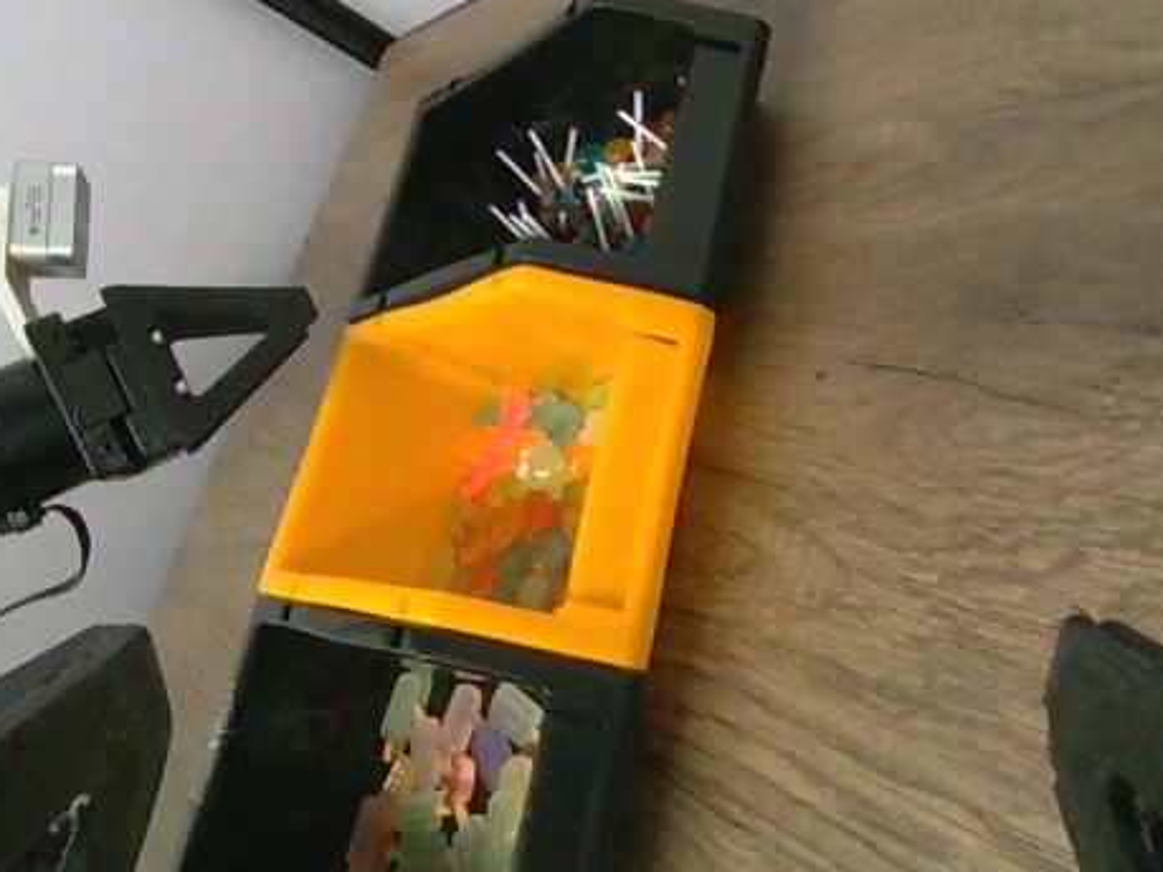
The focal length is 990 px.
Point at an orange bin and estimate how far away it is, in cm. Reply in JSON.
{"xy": [366, 528], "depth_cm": 42.4}
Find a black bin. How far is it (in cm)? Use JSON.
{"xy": [624, 44], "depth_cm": 40.1}
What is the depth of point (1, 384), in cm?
37.9
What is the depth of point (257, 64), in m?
0.848
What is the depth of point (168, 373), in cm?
37.6
